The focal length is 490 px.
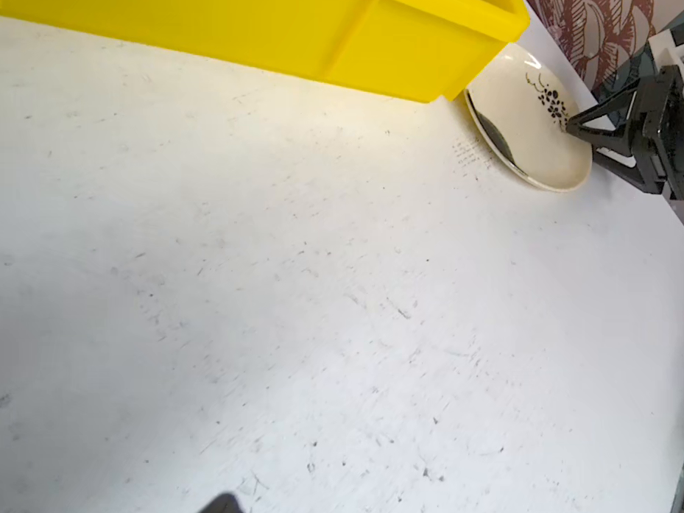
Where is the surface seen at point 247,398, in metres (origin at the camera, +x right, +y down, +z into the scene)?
(-0.038, 0.058, 0.245)

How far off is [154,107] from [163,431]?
148 mm

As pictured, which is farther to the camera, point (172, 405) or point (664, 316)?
point (664, 316)

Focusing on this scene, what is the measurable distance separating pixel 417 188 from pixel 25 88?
0.200 meters

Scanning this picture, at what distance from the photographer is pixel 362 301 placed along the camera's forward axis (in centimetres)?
28.6

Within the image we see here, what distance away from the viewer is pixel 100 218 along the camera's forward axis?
253 mm

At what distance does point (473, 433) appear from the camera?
279 mm

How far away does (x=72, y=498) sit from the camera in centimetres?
21.1

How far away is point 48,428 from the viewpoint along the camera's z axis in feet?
0.713

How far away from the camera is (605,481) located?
11.92 inches

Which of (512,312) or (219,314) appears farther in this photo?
(512,312)

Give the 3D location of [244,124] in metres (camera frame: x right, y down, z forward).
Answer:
(-0.050, -0.070, 0.301)

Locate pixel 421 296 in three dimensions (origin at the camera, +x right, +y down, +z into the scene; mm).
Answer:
(50, 22, 303)

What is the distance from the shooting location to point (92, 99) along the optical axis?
0.897ft

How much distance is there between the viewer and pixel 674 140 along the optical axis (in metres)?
0.334

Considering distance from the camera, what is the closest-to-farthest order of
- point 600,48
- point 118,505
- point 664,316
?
point 118,505 < point 664,316 < point 600,48

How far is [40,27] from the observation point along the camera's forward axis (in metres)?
0.278

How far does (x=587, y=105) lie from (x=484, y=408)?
0.358m

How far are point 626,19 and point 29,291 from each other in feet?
1.888

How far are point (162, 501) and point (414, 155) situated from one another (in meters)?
0.231

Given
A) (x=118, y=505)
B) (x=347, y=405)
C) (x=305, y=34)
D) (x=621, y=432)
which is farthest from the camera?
(x=621, y=432)

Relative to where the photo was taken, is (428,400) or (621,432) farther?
(621,432)

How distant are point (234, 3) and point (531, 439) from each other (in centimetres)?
28.2
